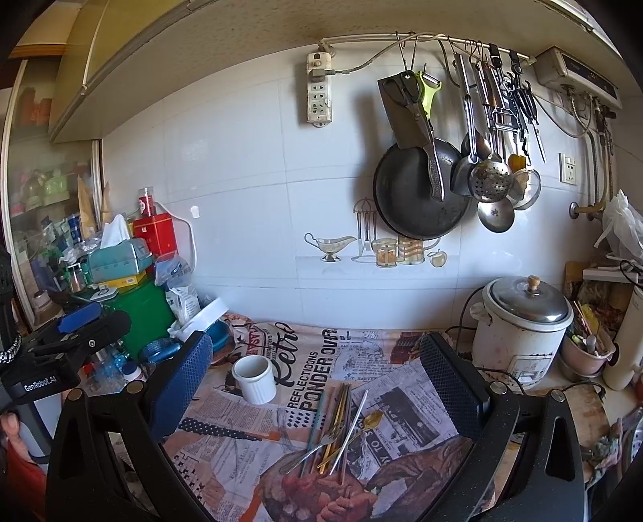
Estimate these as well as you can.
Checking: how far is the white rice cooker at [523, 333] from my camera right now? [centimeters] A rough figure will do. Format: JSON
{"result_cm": 34}
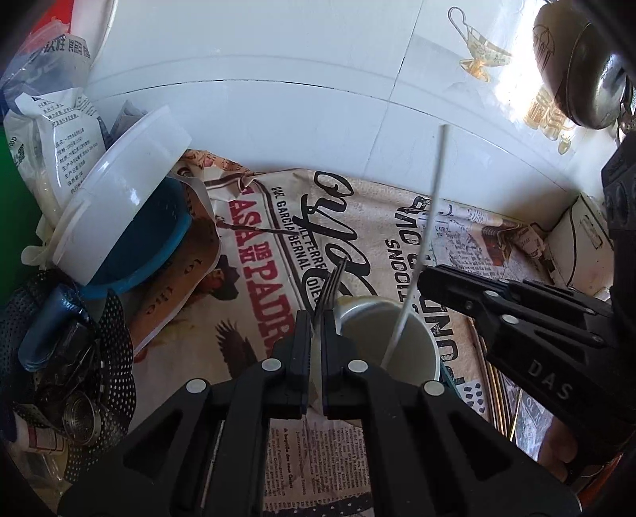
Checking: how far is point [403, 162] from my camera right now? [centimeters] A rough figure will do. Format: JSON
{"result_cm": 30}
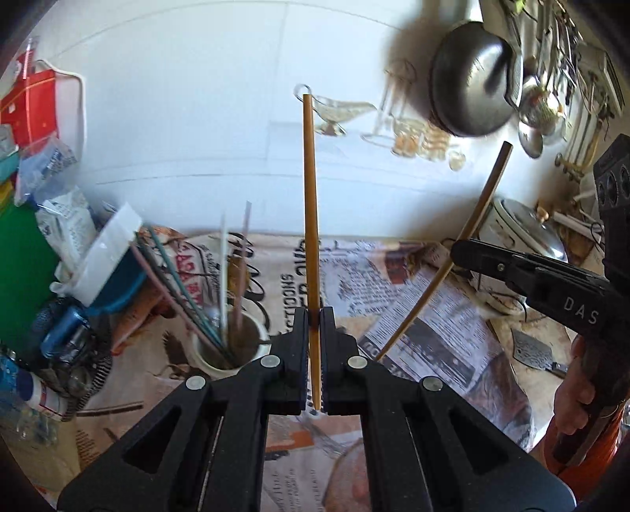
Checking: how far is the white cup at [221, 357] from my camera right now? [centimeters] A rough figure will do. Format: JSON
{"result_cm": 26}
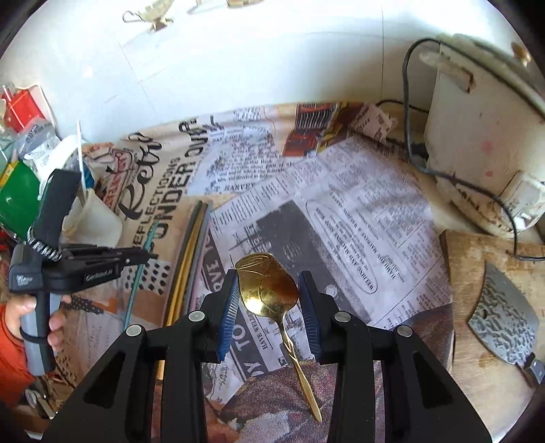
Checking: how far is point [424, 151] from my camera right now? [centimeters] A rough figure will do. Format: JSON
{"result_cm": 23}
